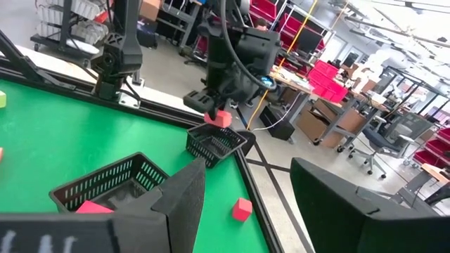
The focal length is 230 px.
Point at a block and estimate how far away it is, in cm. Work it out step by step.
Position in the image: (242, 209)
Edges: (237, 219), (247, 200)
Span in pixels = √((247 - 237)² + (219 - 200)²) = 21 px
Real span ≈ 4.2 cm
Depth = focal length · real span / span in pixels = 230 · 4.2 / 21 = 46.0 cm
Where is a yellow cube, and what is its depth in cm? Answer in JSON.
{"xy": [2, 93], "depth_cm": 40.6}
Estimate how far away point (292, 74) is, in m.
3.030
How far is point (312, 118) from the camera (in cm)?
373.4
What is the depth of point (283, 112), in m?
3.642
